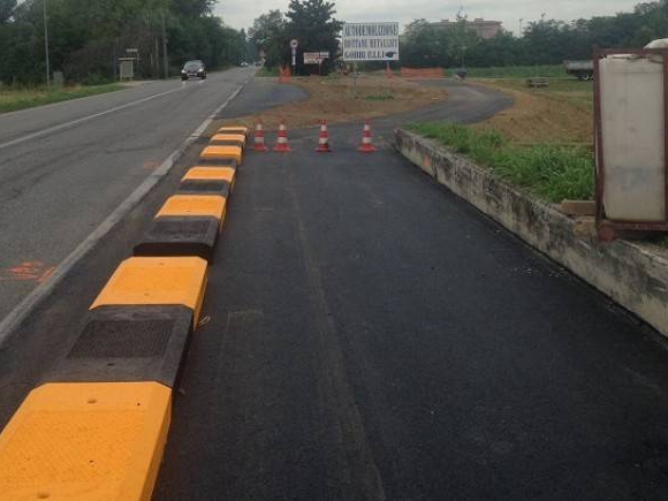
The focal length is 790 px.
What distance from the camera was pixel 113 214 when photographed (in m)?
10.0

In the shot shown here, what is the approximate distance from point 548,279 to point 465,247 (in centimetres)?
141

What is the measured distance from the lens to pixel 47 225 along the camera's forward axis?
9.44 m

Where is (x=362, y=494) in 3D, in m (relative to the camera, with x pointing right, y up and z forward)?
(0.13, -1.12, 3.62)

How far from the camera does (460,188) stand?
37.4 ft

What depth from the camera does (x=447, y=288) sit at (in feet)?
22.3

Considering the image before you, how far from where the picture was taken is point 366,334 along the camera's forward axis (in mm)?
5658

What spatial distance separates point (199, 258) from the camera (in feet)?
23.1

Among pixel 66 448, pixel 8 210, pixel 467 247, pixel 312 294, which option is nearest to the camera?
pixel 66 448

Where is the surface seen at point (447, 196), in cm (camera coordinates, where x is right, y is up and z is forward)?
(165, 79, 1146)

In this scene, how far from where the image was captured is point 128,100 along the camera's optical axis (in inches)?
1456

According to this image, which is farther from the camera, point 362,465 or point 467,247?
point 467,247

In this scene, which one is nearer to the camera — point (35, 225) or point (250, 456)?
point (250, 456)

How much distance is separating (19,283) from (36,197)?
15.6ft

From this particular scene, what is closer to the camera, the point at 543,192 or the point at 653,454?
the point at 653,454

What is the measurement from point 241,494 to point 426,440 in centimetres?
104

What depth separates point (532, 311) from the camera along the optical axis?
6205 mm

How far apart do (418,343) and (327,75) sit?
6083 cm

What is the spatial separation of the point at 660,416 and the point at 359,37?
2460cm

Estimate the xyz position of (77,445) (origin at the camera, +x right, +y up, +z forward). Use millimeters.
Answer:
(-1195, -908, 3698)

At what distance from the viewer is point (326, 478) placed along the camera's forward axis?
3750 mm

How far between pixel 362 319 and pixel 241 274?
1.69 metres

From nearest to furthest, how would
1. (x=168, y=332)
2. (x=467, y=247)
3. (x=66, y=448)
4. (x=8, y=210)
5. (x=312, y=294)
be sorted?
(x=66, y=448) → (x=168, y=332) → (x=312, y=294) → (x=467, y=247) → (x=8, y=210)
